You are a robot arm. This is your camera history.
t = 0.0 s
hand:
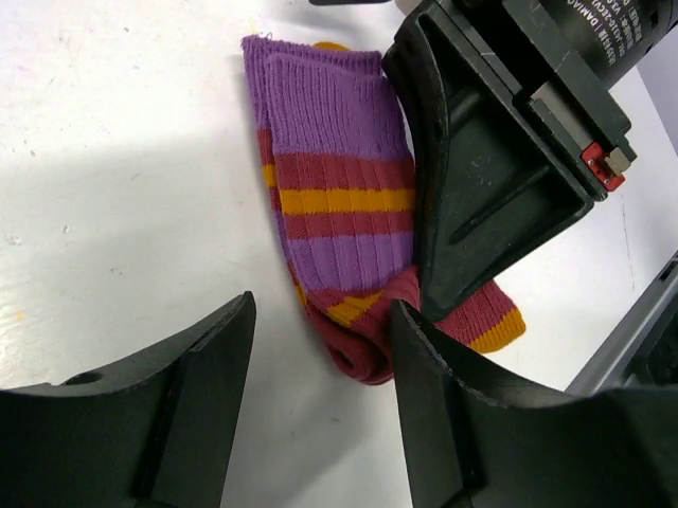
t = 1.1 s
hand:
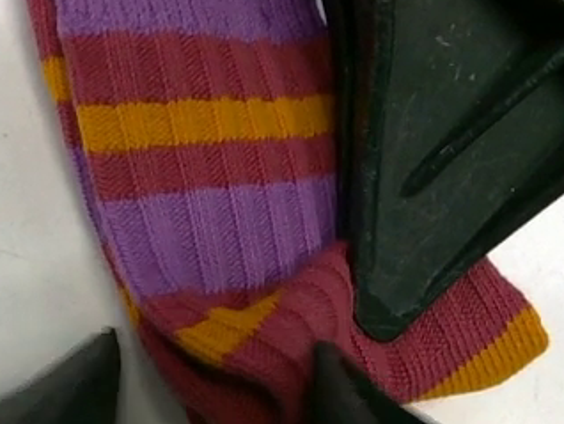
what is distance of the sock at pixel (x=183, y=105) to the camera Roughly 6.2 in.
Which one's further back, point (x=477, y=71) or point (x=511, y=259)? Point (x=511, y=259).
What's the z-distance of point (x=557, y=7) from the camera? Roughly 5.4 in.
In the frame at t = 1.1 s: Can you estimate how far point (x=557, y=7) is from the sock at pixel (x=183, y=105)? Roughly 3.1 in.
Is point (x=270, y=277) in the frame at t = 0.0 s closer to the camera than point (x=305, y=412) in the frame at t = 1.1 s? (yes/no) No.
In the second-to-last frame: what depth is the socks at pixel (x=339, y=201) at Roughly 7.0 in.
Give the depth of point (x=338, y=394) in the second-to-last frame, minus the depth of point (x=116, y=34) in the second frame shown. 1.0 in.
